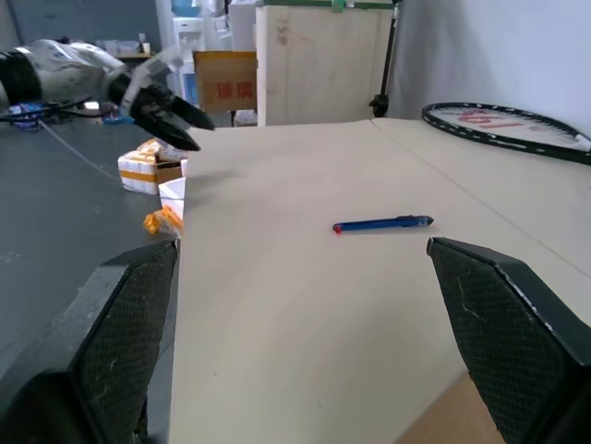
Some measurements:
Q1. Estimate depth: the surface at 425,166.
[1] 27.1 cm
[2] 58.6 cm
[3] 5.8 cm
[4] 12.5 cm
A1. [2]

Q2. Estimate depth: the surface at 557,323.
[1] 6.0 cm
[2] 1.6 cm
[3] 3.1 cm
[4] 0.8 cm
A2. [1]

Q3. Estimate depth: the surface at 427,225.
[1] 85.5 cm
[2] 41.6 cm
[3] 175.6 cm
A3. [2]

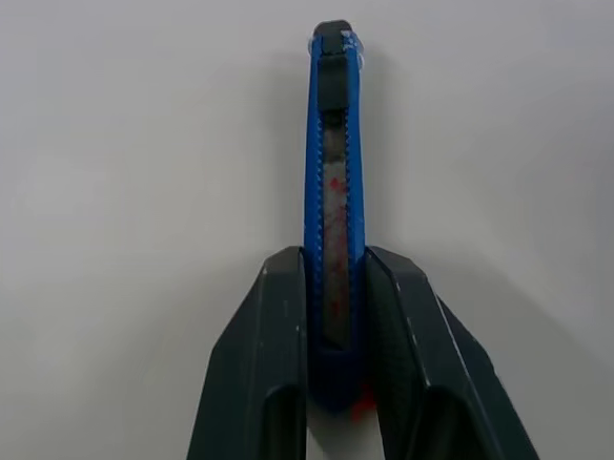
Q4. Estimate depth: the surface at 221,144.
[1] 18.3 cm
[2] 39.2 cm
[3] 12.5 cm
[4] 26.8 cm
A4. [3]

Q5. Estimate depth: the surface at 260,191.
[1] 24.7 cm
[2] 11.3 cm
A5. [2]

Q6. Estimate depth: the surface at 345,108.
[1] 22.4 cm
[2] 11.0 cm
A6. [2]

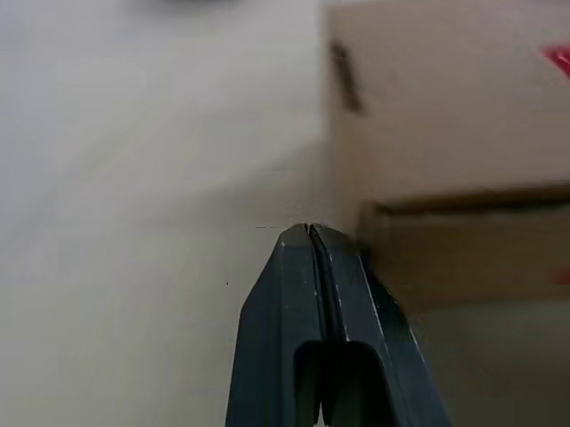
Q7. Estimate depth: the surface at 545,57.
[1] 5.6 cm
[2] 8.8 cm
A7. [2]

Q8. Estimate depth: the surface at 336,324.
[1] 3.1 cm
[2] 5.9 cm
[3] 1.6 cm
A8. [2]

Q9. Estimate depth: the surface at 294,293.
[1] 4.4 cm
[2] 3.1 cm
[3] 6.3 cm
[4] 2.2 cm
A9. [3]

